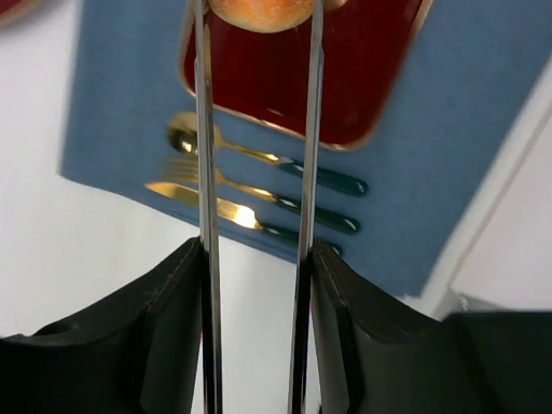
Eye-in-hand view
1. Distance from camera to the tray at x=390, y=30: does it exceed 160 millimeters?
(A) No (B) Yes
(B) Yes
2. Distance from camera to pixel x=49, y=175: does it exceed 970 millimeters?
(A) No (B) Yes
(A) No
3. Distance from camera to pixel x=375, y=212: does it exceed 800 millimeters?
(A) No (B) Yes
(A) No
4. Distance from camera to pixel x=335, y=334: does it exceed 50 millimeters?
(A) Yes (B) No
(A) Yes
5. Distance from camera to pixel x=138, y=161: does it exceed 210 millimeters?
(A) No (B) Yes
(B) Yes
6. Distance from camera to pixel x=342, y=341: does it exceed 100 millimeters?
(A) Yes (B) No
(B) No
